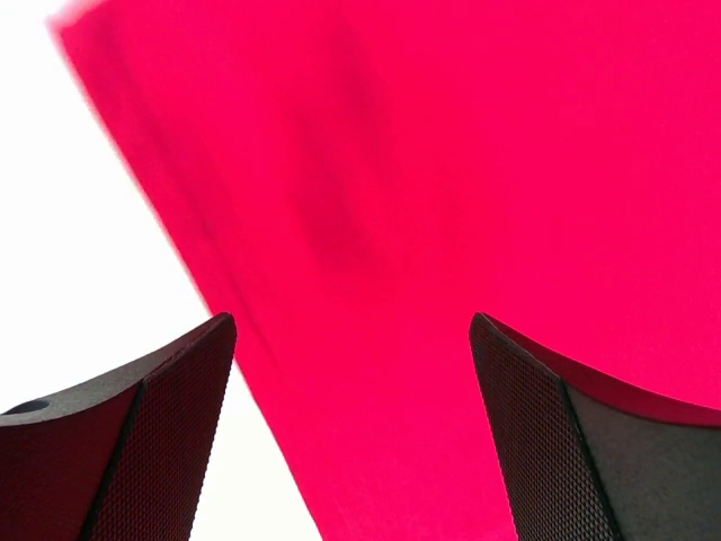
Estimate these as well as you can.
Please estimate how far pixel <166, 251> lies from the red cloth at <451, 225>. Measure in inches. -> About 5.4in.
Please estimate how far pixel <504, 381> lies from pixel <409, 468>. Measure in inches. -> About 4.8in.
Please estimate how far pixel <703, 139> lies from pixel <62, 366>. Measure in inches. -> About 12.8in.
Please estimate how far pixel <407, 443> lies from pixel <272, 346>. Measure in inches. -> About 3.3in.
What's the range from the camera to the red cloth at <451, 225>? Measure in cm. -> About 19.6cm.
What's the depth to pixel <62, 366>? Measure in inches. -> About 9.3in.
